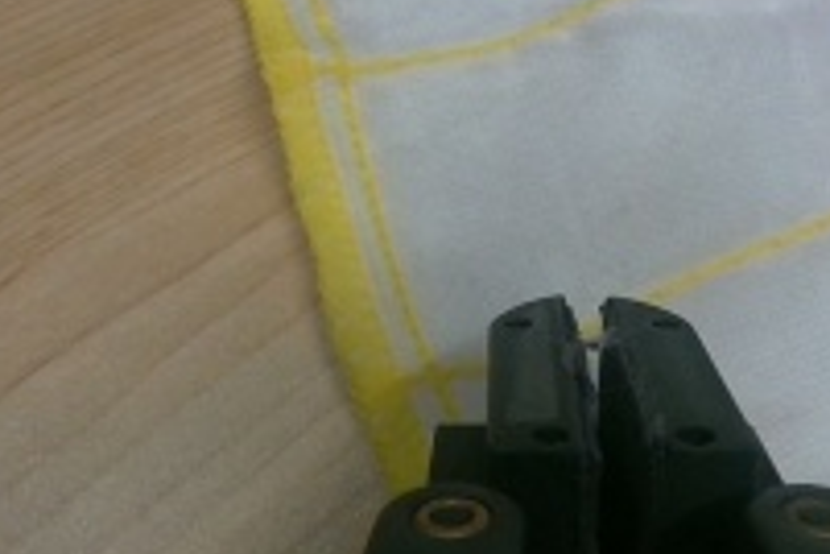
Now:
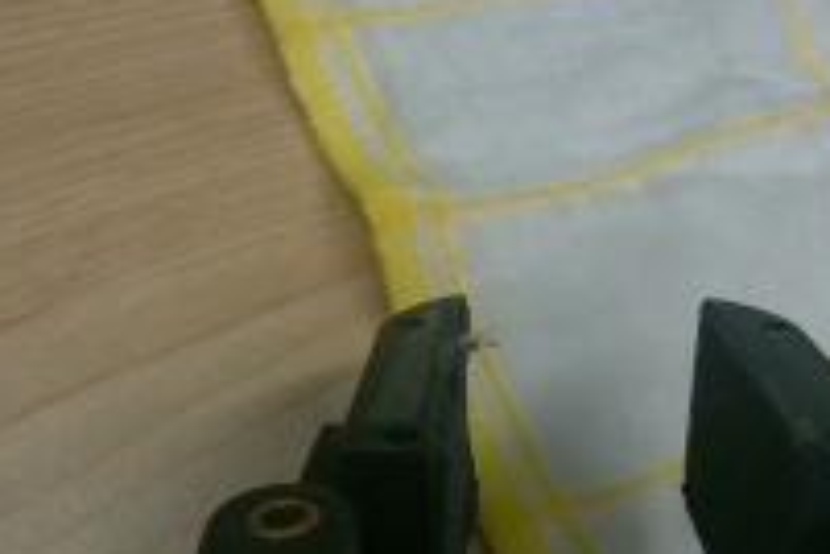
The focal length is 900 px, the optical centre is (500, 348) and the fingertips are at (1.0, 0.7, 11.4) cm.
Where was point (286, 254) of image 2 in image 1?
[253, 173]
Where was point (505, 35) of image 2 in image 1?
out of view
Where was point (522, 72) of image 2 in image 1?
out of view
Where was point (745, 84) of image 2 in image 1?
out of view
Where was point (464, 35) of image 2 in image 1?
out of view
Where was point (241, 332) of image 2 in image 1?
[219, 262]
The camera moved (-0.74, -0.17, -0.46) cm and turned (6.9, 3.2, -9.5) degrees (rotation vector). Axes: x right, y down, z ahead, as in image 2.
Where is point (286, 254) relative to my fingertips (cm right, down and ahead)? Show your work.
Same point in image 1: (253, 173)
Lens distortion: small
With the camera's turn undone = (253, 173) rotated by (-6.9, -3.2, 9.5) degrees = (227, 239)
Shift in x = 227 - 286 = -59 px
Pixels from centre = 227 - 500 = -273 px
Depth = (focal length * move right - pixels from centre * move ahead) / shift = (900 * (-0.74) - (-273) * (-0.46)) / (-59) = (-666 - 125.58) / (-59) = -791.58 / (-59) = 13.4 cm
Right of the camera = (x - centre x) * depth / focal length = (286 - 500) * 13.4 / 900 = -3.2 cm
Down from the camera = (y - centre y) * depth / focal length = (254 - 348) * 13.4 / 900 = -1.4 cm
Offset = (right, down, depth) - fingertips = (-3.2, -1.4, 13.4) - (1.0, 0.7, 11.4) = (-4.2, -2.1, 2.0) cm
Between the fingers? no
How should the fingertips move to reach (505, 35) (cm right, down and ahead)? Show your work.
Same point in image 1: out of view, so can't triangulate
Depth: about 16.3 cm
Right of the camera = (x - centre x) * depth / focal length = (505 - 500) * 16.3 / 900 = 0.1 cm
Down from the camera = (y - centre y) * depth / focal length = (35 - 348) * 16.3 / 900 = -5.7 cm
Offset = (right, down, depth) - fingertips = (0.1, -5.7, 16.3) - (1.0, 0.7, 11.4) = (-0.9, -6.4, 4.9) cm
Between the fingers? no
